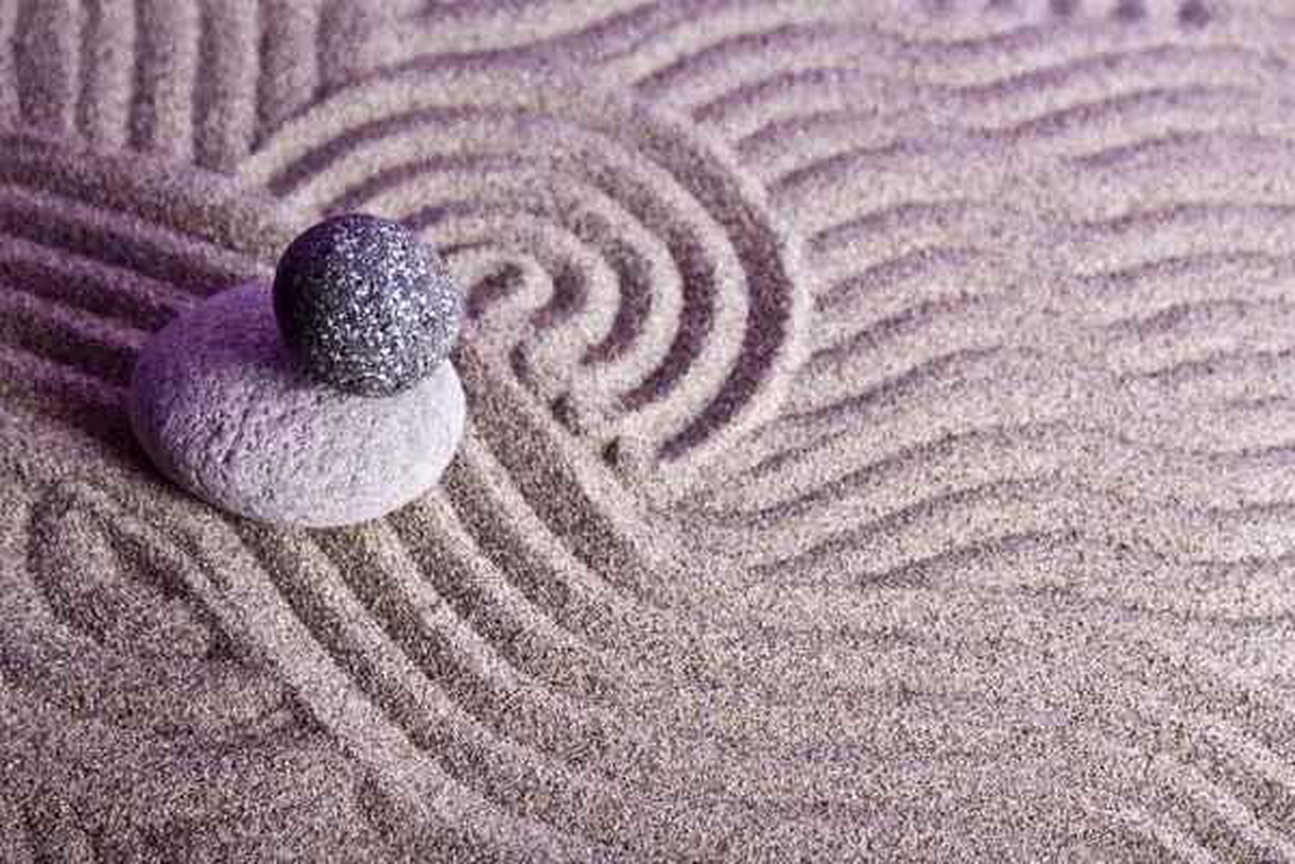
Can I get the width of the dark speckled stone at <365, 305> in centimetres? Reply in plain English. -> Maybe 2.2 cm.
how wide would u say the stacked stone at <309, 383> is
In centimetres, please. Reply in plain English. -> I'd put it at 4.1 cm.
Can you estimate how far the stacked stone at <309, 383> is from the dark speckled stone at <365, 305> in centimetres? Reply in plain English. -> Estimated: 1.8 cm.
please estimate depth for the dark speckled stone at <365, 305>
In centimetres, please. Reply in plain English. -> Maybe 21.4 cm.
